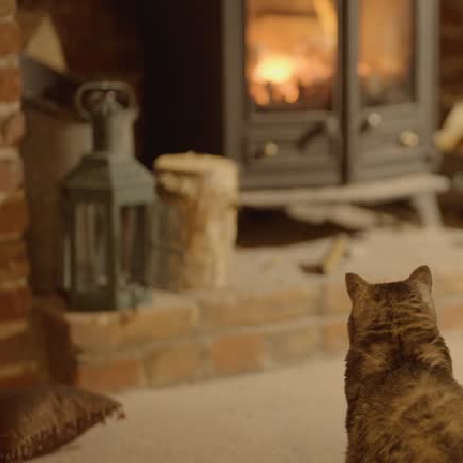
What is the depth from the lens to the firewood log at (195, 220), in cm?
320.5
